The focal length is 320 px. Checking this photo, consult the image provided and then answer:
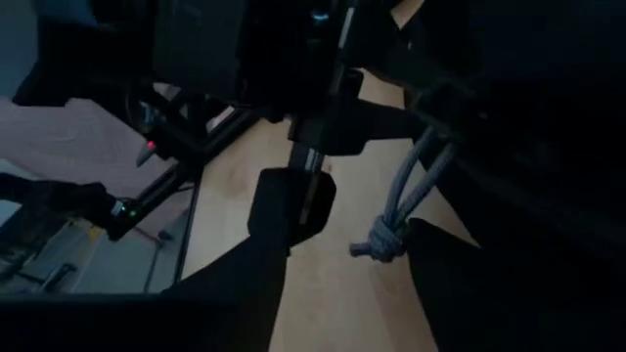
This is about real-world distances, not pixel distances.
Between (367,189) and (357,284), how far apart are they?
0.089 m

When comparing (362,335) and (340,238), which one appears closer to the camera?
(362,335)

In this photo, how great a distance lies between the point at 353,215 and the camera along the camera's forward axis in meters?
0.281

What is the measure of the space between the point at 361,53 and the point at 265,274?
0.107 meters

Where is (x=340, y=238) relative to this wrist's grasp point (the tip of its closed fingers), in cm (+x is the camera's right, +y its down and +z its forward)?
(1.2, 3.3, 16.6)

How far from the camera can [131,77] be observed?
5.98 inches

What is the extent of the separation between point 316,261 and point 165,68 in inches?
7.81

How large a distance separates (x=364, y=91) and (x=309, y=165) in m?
0.251

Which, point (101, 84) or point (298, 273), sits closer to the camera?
point (101, 84)

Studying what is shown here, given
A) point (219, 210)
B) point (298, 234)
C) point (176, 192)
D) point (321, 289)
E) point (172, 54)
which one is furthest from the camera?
point (176, 192)

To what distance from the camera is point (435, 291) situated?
0.272 ft

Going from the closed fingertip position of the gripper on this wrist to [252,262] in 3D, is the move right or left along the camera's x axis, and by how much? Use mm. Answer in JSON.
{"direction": "left", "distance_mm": 25}

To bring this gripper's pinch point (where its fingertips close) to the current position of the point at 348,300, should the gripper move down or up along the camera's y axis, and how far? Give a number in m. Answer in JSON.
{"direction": "down", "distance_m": 0.072}

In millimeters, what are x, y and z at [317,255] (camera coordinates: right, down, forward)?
(2, 68, 281)

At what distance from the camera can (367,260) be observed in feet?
0.802

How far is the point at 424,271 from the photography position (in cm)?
8.9

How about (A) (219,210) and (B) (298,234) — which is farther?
(A) (219,210)

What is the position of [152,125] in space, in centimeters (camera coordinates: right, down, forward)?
(-27.4, -8.8, 53.2)

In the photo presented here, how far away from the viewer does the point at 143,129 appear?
0.529 meters

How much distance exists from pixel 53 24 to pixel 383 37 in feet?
0.437

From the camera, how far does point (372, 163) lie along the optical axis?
30.6 cm

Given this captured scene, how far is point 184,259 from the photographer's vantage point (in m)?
0.438

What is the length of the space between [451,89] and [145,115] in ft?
1.679

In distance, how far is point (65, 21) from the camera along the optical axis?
0.124 metres

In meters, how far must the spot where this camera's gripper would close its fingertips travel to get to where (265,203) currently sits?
0.066

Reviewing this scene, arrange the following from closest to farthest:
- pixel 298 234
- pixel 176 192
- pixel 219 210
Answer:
pixel 298 234
pixel 219 210
pixel 176 192

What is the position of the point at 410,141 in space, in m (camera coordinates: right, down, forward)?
(0.087, -0.034, 0.291)
